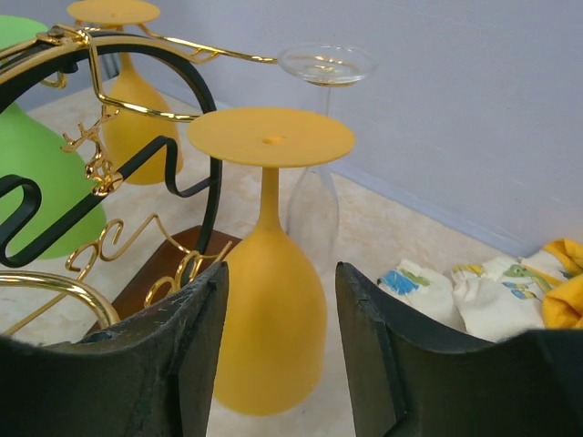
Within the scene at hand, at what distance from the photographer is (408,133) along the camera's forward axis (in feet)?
1.608

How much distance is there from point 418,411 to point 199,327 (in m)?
0.064

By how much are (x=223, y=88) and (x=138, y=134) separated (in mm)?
336

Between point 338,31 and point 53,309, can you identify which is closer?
point 53,309

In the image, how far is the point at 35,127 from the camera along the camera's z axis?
0.867 ft

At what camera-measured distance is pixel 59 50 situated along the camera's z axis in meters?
0.164

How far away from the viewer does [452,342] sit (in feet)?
0.226

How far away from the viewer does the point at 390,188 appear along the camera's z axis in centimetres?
54.4

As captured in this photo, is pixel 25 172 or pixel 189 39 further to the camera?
pixel 189 39

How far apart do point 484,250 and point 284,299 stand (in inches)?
14.45

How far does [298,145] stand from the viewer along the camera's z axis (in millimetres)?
157

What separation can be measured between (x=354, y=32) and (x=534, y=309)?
377 millimetres

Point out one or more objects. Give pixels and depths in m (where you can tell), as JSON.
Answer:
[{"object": "wine glass", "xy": [271, 319]}, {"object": "clear glass", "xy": [314, 200]}, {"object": "white printed cloth", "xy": [474, 291], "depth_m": 0.369}]

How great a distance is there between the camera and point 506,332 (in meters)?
0.322

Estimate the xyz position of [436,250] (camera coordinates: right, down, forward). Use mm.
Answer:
(190, 38, 465)

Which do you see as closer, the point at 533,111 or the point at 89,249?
the point at 533,111

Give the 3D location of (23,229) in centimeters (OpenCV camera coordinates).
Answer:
(-20.6, 0.6, 27.1)

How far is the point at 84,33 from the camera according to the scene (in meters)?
0.174
